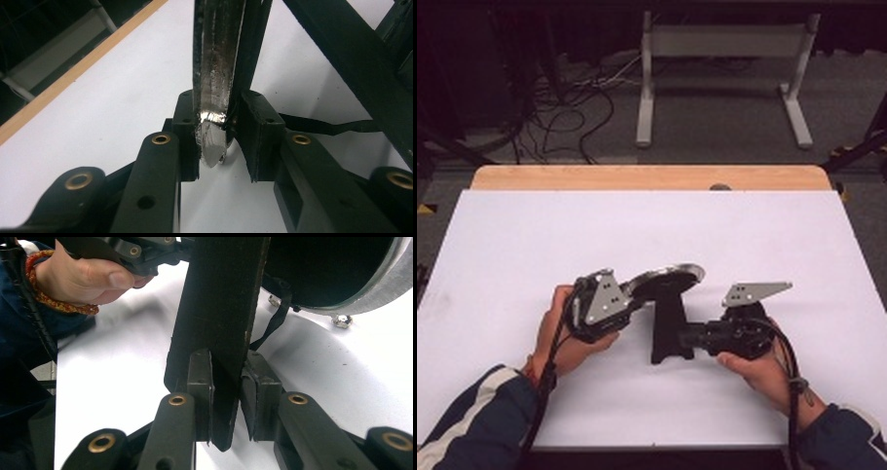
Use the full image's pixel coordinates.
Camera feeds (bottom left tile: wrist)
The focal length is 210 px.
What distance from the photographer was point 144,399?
17.7 cm

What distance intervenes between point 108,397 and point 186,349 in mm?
114

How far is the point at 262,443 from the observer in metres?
0.126

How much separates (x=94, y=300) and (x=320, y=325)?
218mm

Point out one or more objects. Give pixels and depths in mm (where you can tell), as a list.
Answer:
- disc [385, 285]: 90 mm
- thin black strap [276, 321]

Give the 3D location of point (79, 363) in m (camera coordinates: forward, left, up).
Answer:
(0.240, 0.144, -0.012)

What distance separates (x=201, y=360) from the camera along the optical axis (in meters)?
0.089

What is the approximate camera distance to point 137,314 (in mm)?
260

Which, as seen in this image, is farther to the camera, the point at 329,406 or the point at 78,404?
the point at 78,404

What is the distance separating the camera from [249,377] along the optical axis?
3.04 inches

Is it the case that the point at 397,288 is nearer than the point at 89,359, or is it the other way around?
the point at 397,288

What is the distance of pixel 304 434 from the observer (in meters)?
0.053

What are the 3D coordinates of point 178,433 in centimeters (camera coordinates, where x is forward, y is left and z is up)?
(5.5, 0.7, -2.1)

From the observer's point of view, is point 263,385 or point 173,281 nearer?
point 263,385

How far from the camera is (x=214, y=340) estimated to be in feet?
0.314

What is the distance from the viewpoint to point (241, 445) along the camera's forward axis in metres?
0.129

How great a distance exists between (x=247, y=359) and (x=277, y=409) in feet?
0.078

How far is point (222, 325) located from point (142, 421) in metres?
0.112
